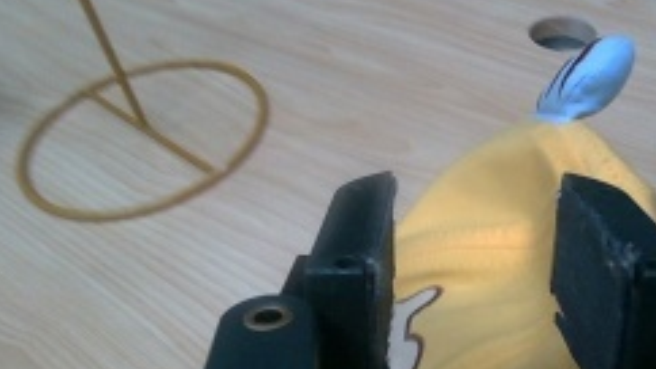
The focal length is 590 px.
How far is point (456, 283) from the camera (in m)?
0.185
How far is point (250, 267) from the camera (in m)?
0.308
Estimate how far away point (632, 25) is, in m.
0.448
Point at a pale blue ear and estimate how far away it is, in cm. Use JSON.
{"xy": [586, 85], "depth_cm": 17.6}
